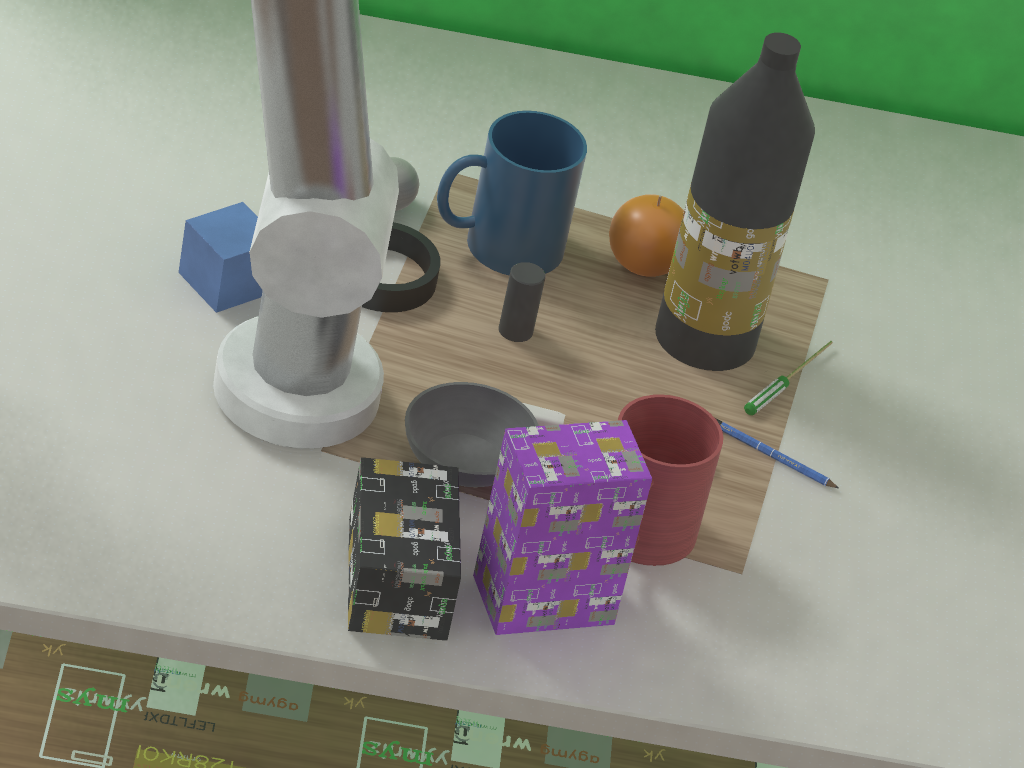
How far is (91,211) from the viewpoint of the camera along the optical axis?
3139 mm

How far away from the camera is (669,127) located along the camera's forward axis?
3.367 meters

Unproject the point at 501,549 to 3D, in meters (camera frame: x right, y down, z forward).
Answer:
(-0.008, 0.126, 2.805)

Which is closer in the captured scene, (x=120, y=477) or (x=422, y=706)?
(x=120, y=477)

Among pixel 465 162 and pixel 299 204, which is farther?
pixel 465 162

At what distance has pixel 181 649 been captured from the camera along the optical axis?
278.7 centimetres

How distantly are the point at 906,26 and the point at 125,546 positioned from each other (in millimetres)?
974

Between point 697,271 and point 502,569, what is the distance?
37.9 centimetres

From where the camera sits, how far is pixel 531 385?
10.045 ft

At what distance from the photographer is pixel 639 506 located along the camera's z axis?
9.118 ft

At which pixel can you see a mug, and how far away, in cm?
(674, 471), 285.5 cm

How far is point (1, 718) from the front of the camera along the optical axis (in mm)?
3738

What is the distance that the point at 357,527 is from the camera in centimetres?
282.2

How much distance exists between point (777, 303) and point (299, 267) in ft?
1.738

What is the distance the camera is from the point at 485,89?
11.039 ft

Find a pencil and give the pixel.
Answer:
(776, 455)

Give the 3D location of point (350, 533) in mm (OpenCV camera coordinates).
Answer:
(-126, 117, 2876)

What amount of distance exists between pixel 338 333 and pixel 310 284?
7.5cm
